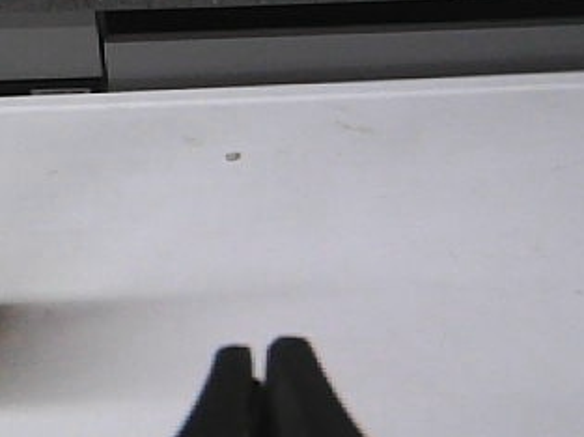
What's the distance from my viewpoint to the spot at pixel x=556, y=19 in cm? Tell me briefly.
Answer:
59.0 centimeters, roughly.
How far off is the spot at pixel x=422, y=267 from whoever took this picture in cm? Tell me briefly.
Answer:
42.2 centimeters, roughly.
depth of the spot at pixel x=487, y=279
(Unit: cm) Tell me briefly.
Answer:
Looks like 41.3 centimeters.
